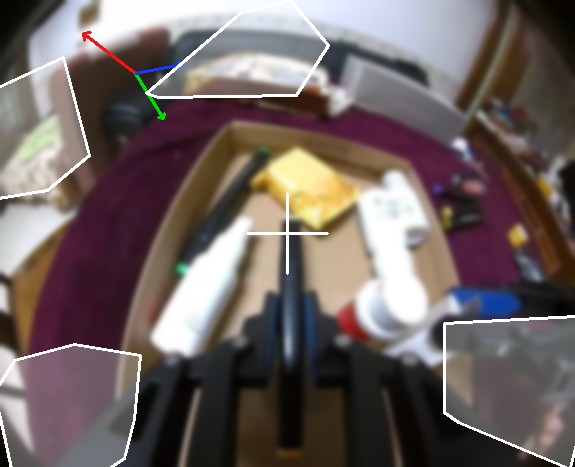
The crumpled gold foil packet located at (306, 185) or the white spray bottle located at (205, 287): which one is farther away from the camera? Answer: The crumpled gold foil packet.
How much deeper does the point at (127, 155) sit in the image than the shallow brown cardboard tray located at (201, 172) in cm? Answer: 3.0 cm.
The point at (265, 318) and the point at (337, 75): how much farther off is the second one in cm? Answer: 95.8 cm.
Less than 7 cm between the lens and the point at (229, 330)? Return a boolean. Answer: False
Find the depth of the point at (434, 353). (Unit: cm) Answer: 8.3 cm.
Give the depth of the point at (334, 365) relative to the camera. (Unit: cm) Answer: 6.9 cm.
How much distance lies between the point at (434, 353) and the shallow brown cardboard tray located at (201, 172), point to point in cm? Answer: 19.1 cm.
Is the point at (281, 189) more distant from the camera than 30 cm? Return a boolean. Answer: False
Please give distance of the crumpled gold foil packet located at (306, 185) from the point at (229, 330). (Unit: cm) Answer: 11.9 cm.
